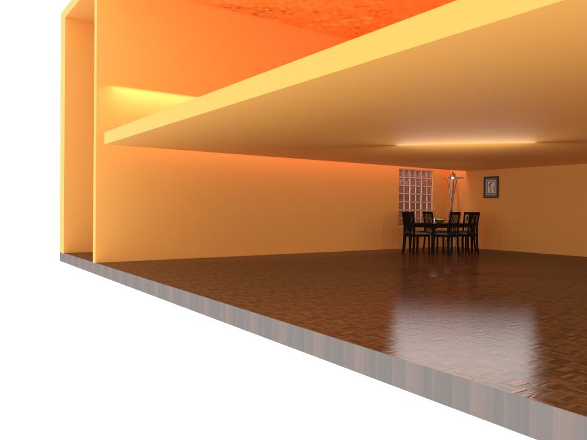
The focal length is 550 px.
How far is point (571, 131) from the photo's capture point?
6083 mm

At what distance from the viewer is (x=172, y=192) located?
875 cm

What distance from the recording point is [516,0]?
247cm

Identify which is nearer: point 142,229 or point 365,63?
point 365,63

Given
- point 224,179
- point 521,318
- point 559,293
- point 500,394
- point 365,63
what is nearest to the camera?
point 500,394

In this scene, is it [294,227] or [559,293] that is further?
[294,227]

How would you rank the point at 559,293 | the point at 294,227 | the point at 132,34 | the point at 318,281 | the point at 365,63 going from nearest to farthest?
1. the point at 365,63
2. the point at 559,293
3. the point at 318,281
4. the point at 132,34
5. the point at 294,227

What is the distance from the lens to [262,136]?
21.9 ft

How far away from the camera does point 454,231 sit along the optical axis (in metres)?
11.2

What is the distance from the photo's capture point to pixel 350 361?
11.2 ft

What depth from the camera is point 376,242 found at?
11352 millimetres

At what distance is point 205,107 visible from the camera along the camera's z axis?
5.06m

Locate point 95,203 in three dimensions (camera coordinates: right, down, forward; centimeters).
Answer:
(-292, -24, 807)

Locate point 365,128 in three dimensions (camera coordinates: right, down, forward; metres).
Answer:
(0.78, -1.00, 5.94)

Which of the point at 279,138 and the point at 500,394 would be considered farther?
the point at 279,138

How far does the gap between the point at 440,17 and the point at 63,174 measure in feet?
27.7

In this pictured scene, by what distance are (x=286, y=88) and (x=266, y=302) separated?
1884 millimetres

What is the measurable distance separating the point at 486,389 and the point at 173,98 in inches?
286

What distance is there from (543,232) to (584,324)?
24.1ft

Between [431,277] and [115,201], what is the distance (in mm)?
4735

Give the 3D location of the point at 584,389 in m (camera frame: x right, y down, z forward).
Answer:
(1.36, 0.79, 2.57)

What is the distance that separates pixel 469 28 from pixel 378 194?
8737 mm

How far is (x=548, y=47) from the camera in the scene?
296cm
